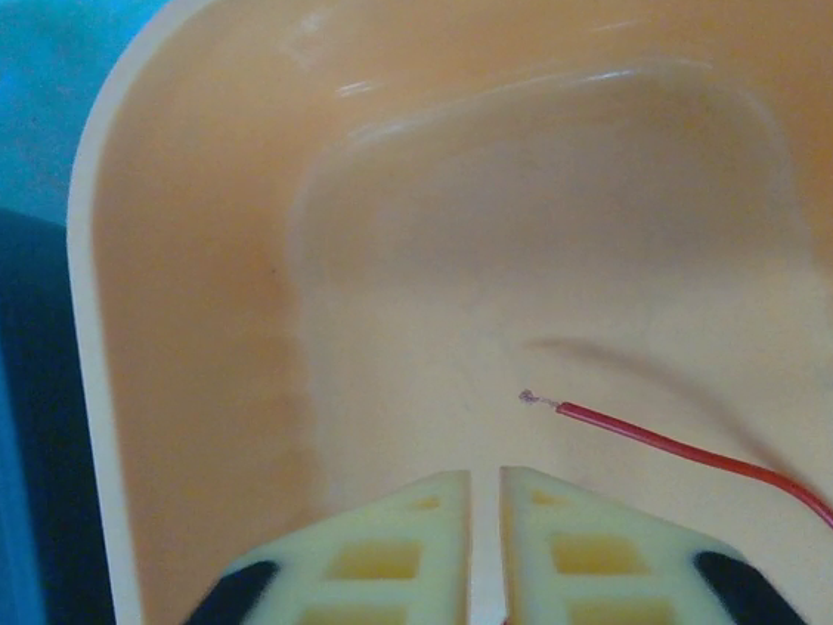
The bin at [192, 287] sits 3.1 in from the gripper's fingertips.
